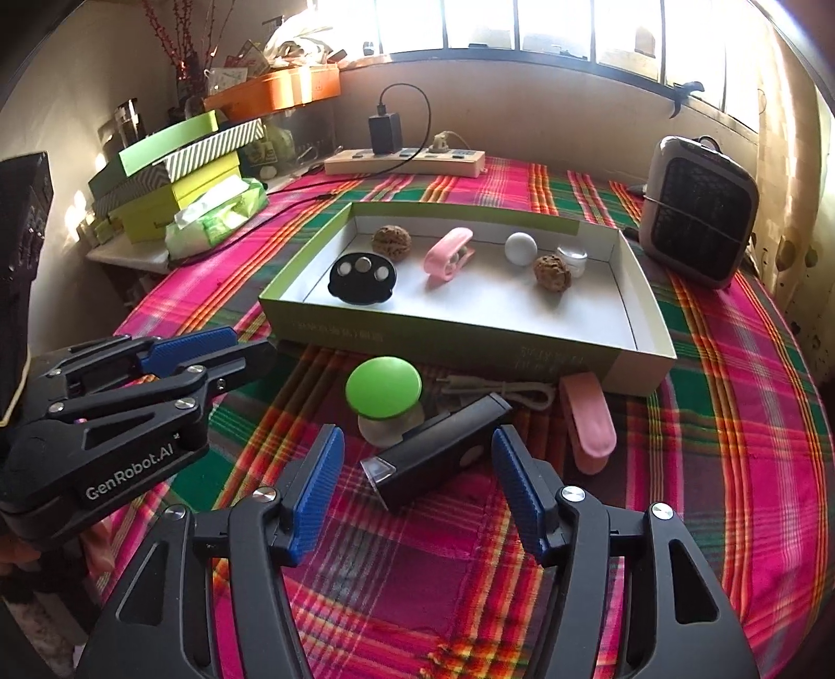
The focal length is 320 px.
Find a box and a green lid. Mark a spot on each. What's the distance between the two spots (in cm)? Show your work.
Box: at (453, 336), depth ≈ 15.9 cm
Green lid: at (384, 385), depth ≈ 13.9 cm
Offset in the image plane ≈ 3.9 cm
Depth offset = 15.9 - 13.9 = 2.0 cm
Straight-line distance = sqrt(offset in the image plane^2 + depth offset^2) = sqrt(3.9^2 + 2.0^2) = 4.4 cm
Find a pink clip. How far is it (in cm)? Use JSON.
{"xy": [450, 253], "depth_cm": 21.9}
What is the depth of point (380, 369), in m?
0.14
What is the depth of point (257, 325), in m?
0.22
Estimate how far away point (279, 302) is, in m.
0.18
